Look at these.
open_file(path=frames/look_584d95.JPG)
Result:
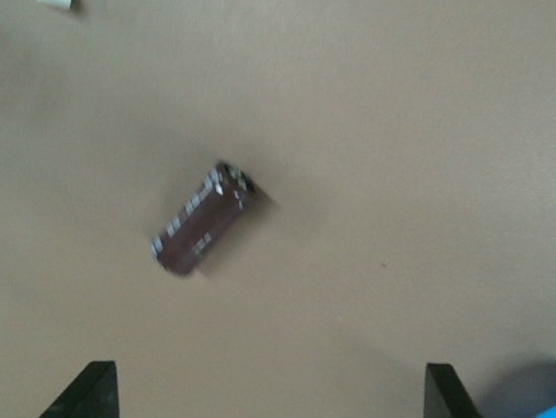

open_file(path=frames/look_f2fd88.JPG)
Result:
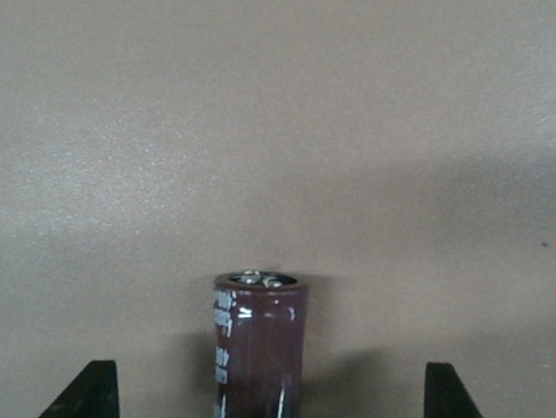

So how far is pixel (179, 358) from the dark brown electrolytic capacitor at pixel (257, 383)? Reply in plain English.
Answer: The distance of pixel (179, 358) from the dark brown electrolytic capacitor at pixel (257, 383) is about 42mm.
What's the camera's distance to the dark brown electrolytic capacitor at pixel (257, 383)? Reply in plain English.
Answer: From the lens, the dark brown electrolytic capacitor at pixel (257, 383) is about 149mm away.
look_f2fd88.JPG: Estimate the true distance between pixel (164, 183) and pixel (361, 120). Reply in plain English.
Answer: Measured in 3D, the distance from pixel (164, 183) to pixel (361, 120) is 70mm.
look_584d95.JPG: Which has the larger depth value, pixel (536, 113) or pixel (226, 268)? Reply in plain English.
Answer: Given pixel (536, 113) and pixel (226, 268), the farther one from the lens is pixel (226, 268).
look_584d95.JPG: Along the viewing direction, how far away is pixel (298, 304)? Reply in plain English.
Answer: Looking through the camera, pixel (298, 304) is about 300mm away.
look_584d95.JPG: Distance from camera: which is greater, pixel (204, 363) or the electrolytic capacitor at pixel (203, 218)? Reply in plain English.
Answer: Looking at pixel (204, 363) and the electrolytic capacitor at pixel (203, 218), the one further back is pixel (204, 363).
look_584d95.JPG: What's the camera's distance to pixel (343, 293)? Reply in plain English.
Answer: Measured from the camera, pixel (343, 293) is 293mm away.
